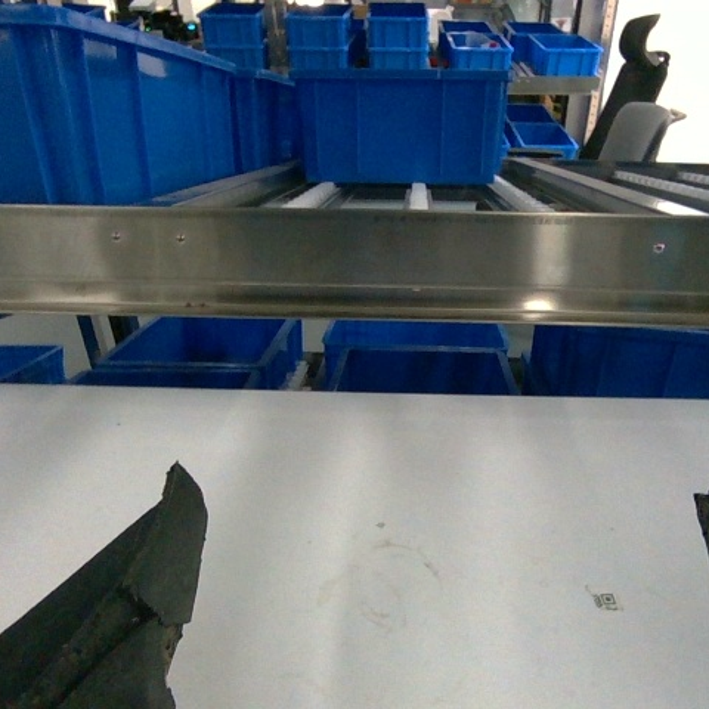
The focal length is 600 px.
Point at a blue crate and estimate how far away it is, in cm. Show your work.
Pixel: (375, 126)
Edges: (302, 127), (501, 127)
Span in the image = 501 − 302 = 199 px
True span ≈ 31.0 cm
Distance from the camera = focal length × true span ÷ span in the image = 600 × 31.0 ÷ 199 = 93.5 cm
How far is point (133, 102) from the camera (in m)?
0.60
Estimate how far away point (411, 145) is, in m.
0.94
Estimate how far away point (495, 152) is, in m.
0.95
